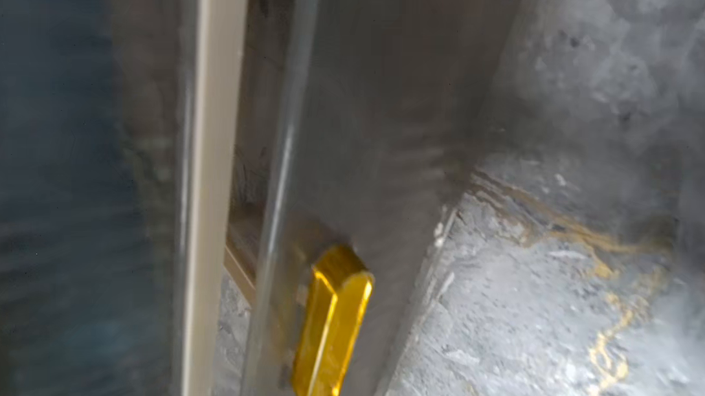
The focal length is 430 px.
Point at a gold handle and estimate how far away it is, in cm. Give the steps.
Pixel: (340, 290)
Edges: (304, 322), (355, 338)
Span in the image = sqrt((355 - 304)^2 + (338 - 322)^2) = 53 px
Physical span: about 1.3 cm
Depth = focal length * physical span / span in the image = 430 * 1.3 / 53 = 10.5 cm
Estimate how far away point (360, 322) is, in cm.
10.8
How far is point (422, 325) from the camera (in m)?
0.170
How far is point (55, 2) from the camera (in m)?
0.065
